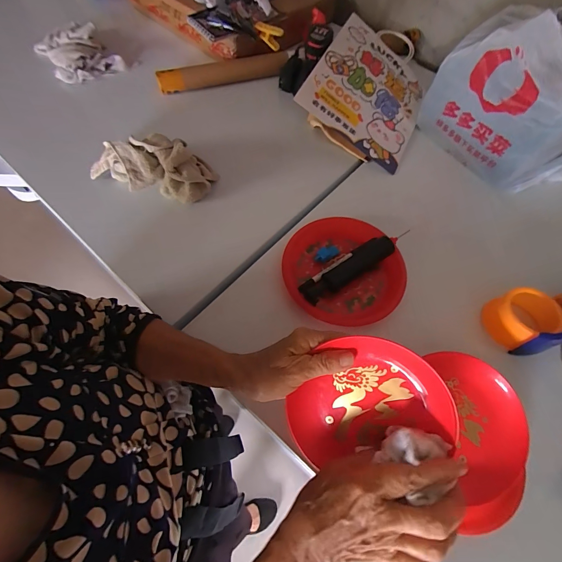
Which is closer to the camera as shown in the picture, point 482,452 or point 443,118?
point 482,452

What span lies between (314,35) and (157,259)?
0.458 meters

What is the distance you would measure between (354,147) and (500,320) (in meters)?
0.345

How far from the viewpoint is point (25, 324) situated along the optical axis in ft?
0.802

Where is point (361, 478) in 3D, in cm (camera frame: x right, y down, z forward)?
(6.5, 16.1, 25.4)

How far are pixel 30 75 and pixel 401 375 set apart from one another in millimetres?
975

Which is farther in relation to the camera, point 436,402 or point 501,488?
point 501,488

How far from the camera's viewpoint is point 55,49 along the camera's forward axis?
0.600 m

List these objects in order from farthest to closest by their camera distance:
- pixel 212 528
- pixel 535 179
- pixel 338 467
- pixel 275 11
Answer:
pixel 275 11
pixel 535 179
pixel 212 528
pixel 338 467

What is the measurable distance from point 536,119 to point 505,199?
5.48 inches

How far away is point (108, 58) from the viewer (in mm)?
620

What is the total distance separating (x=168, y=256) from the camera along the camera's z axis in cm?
44.7

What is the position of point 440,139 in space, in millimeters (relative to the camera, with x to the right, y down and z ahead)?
(287, -255, 561)

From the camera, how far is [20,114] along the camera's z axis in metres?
0.664

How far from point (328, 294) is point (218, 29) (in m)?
0.539

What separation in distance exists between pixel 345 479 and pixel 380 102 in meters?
0.590

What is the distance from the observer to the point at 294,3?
674mm

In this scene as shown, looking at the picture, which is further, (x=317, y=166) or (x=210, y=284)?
(x=317, y=166)

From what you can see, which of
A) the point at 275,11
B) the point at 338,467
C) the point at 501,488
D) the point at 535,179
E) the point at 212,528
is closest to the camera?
the point at 338,467

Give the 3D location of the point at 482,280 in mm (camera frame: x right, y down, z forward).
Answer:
(365, -1, 565)

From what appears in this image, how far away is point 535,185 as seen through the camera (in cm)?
52.1

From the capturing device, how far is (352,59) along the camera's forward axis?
554 millimetres

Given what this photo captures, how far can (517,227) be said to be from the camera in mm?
519
